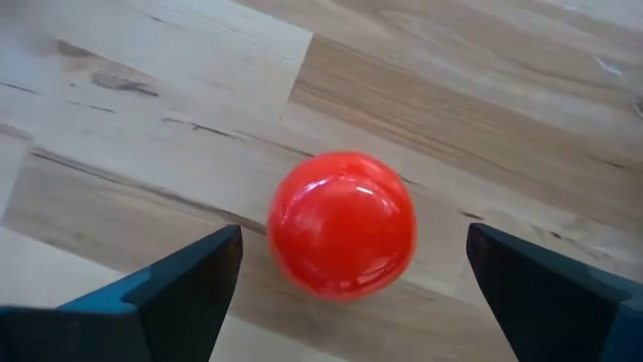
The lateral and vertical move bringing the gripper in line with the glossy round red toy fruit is 5 mm to the left and 3 mm up.
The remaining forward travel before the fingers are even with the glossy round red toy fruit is 5 mm.
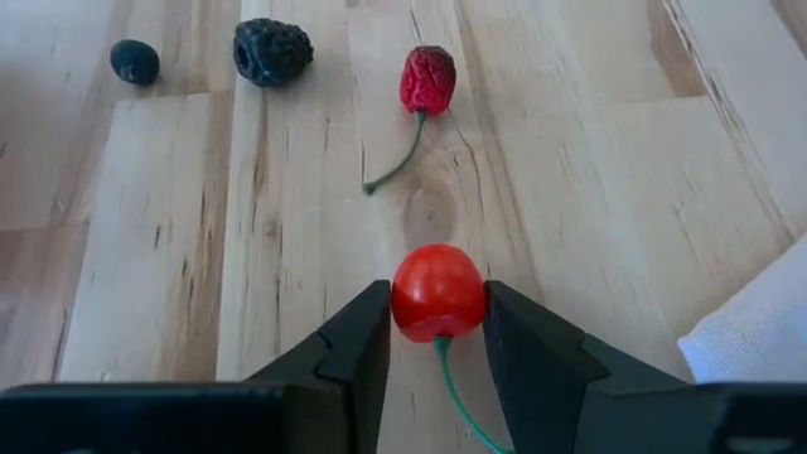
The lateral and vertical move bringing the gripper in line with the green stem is 4 mm to the right and 25 mm down.
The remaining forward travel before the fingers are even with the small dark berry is 60 mm.
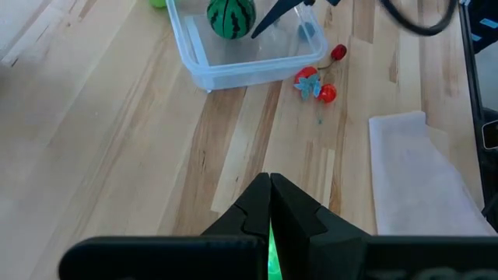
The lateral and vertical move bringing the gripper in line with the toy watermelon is 36 mm to the left and 93 mm up.
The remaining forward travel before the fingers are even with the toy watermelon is 240 mm.
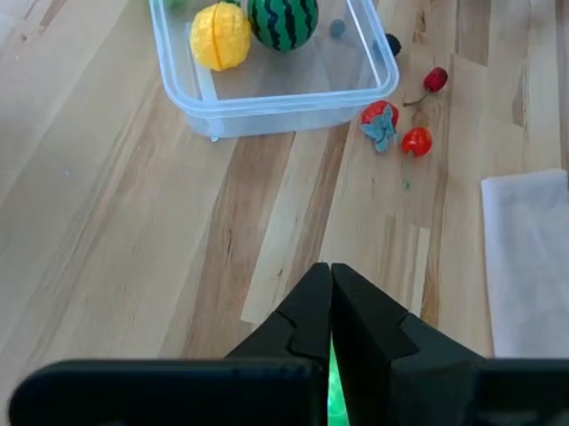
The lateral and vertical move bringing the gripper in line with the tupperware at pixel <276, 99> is 28 mm to the left and 41 mm up.
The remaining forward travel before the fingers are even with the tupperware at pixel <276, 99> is 174 mm.
